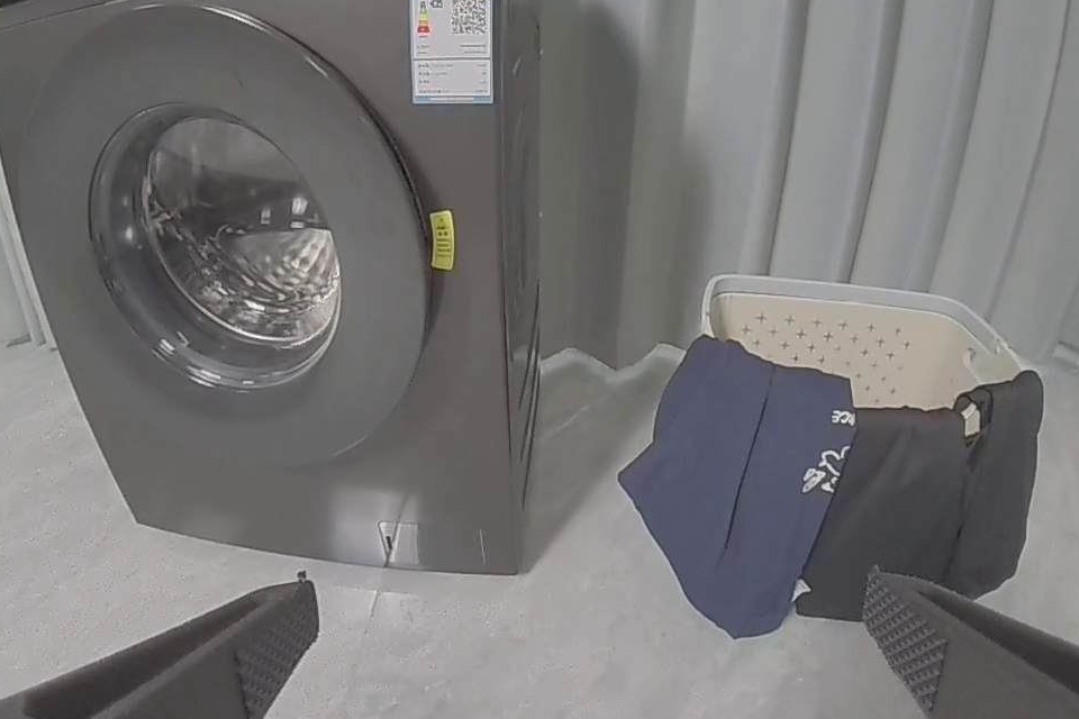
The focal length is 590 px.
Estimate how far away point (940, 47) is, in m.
0.932
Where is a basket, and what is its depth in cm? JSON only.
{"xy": [906, 352], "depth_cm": 77.6}
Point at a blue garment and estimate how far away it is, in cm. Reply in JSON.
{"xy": [733, 484], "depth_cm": 56.4}
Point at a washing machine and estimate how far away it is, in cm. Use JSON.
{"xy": [261, 58], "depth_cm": 40.7}
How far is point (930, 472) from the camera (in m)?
0.544
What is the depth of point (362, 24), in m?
0.430
